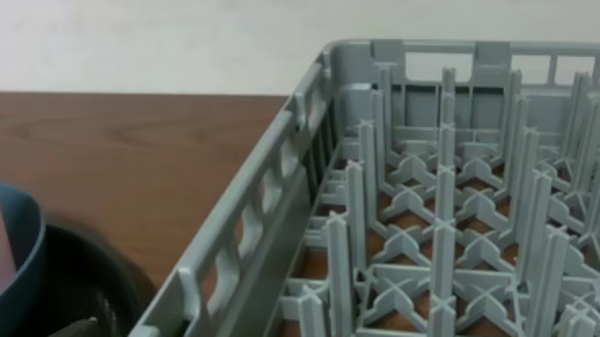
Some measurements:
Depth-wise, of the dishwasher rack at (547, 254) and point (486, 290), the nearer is the dishwasher rack at (547, 254).
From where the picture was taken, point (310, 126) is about 38.6 cm away.
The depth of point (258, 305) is 29.4 cm.
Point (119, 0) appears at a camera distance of 62.1 cm.
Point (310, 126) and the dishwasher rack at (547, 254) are 19.0 cm apart.
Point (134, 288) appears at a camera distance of 33.2 cm.
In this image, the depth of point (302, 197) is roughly 36.1 cm.
